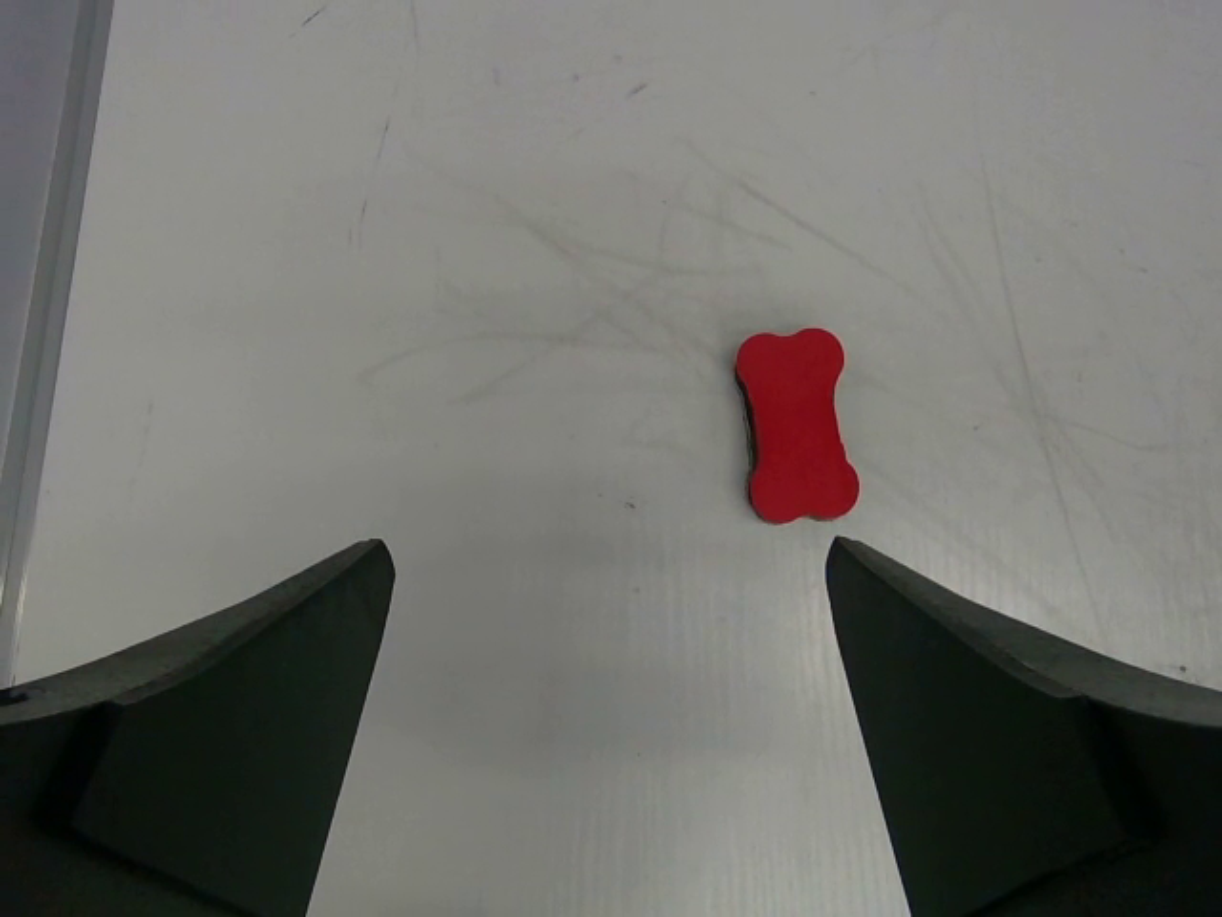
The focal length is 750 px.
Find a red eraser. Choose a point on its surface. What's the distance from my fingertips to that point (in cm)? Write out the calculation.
Where the fingertips would meet: at (605, 556), depth ≈ 14.9 cm
Red eraser: at (797, 425), depth ≈ 28.2 cm
Forward = object depth - fingertip depth = 28.2 - 14.9 = 13.3 cm
Right of the fingertips ≈ 7.0 cm
Down from the fingertips ≈ -3.4 cm
Straight-line distance = √(forward² + right² + down²) = √(13.3² + 7.0² + (-3.4)²) = 15.4 cm
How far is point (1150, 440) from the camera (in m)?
0.28
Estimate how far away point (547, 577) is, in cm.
29.6
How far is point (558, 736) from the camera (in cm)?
28.6
